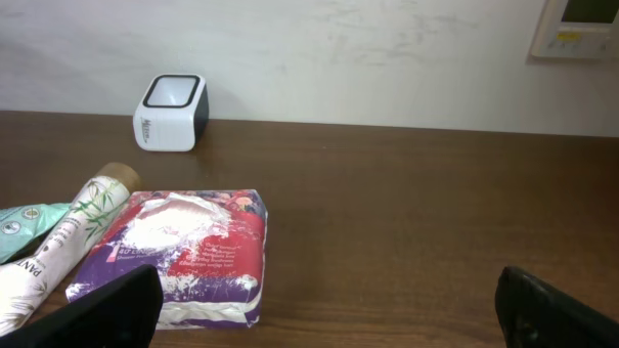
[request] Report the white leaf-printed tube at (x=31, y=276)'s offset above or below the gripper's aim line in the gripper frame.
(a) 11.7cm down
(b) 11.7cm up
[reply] (a)
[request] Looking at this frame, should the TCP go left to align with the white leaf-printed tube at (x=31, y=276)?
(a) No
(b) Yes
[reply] (b)
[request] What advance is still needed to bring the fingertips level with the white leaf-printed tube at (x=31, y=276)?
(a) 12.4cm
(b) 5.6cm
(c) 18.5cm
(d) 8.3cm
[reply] (a)
